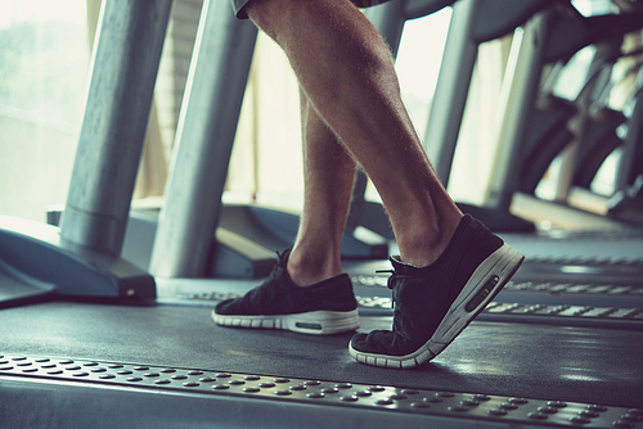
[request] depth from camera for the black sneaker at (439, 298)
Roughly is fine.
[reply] 1.3 meters.
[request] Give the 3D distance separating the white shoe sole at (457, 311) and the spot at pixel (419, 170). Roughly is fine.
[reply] 0.2 meters.
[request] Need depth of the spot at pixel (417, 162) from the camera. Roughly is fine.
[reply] 1.4 meters.
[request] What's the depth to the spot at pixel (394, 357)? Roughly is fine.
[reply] 1.4 meters.
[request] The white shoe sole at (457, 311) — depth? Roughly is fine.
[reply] 1.3 meters.
